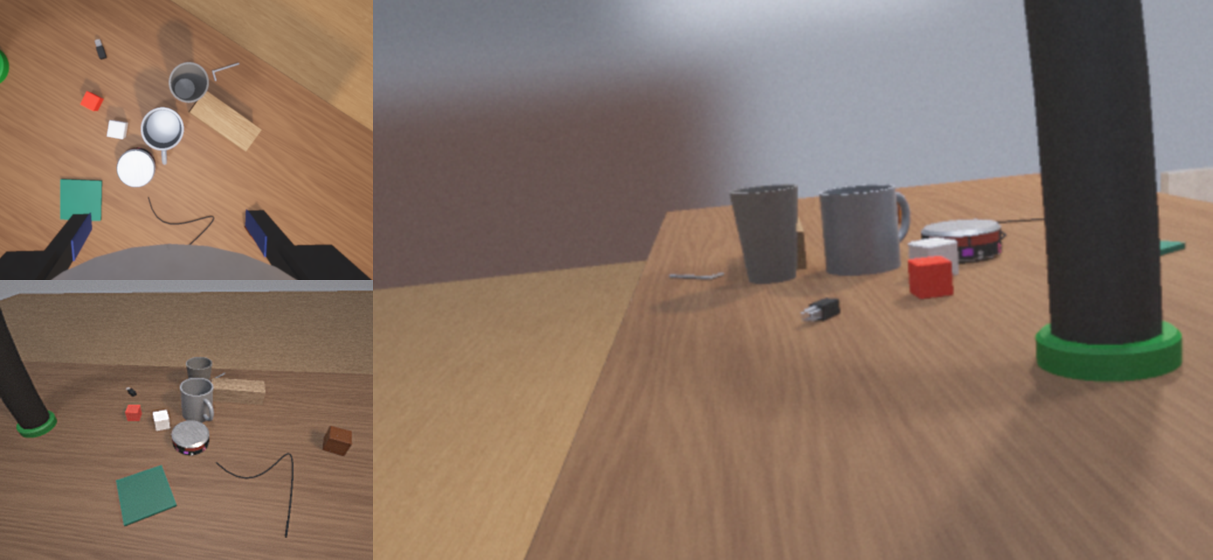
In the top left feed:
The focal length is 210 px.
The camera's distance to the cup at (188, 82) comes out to 46.7 centimetres.
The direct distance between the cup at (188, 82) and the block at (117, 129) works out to 19.0 centimetres.
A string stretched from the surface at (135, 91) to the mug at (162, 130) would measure 10.8 centimetres.
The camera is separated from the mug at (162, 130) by 47.5 centimetres.
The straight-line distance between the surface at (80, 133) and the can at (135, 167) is 15.5 centimetres.
